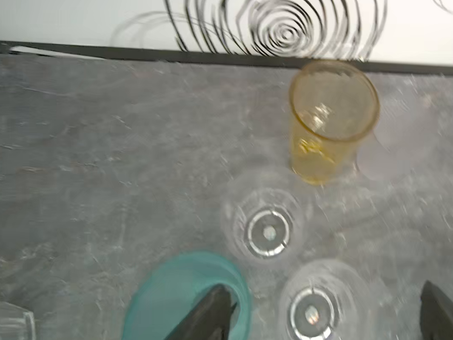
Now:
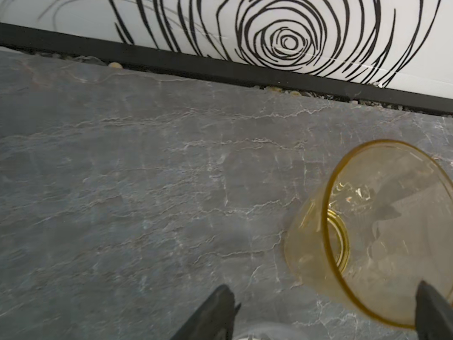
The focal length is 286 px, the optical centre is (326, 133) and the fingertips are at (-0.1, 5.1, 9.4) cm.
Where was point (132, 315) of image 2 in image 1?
[200, 197]
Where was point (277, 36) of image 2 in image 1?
[278, 31]
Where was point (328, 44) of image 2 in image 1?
[315, 31]
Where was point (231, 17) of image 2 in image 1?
[246, 22]
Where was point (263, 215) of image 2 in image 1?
[276, 143]
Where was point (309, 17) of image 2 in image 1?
[297, 13]
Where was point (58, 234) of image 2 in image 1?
[157, 154]
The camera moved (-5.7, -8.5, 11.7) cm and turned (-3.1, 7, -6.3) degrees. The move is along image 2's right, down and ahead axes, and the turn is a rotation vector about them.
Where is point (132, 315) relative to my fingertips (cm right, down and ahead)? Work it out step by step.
In image 1: (200, 197)
Lens distortion: small
With the camera's turn undone = (200, 197) rotated by (3.1, -7, 6.3) degrees = (151, 168)
Disparity in y = 168 − 315 = -147 px
Pixels from centre = 168 − 133 = 35 px
Depth = (focal length × move down − pixels from centre × move ahead) ÷ disparity = (286 × (-8.5) − 35 × 11.7) ÷ (-147) = (-2431 − 409.5) ÷ (-147) = -2840.5 ÷ (-147) = 19.3 cm
Right of the camera ≈ -13.1 cm
Down from the camera ≈ 11.4 cm
From the fingertips = (right, down, depth) − fingertips = (-13.1, 11.4, 19.3) − (-0.1, 5.1, 9.4) = (-13.0, 6.3, 9.9) cm
Would the fingertips close on that exact spot? no
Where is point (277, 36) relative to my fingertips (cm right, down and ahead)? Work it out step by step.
In image 1: (278, 31)
Lens distortion: small, but non-square pixels can throw off triangulation
Estimated depth ≈ 30.5 cm
Right of the camera ≈ -5.3 cm
Down from the camera ≈ -9.7 cm
From the fingertips = (right, down, depth) − fingertips = (-5.3, -9.7, 30.5) − (-0.1, 5.1, 9.4) = (-5.2, -14.8, 21.1) cm
Would the fingertips close on that exact spot? no
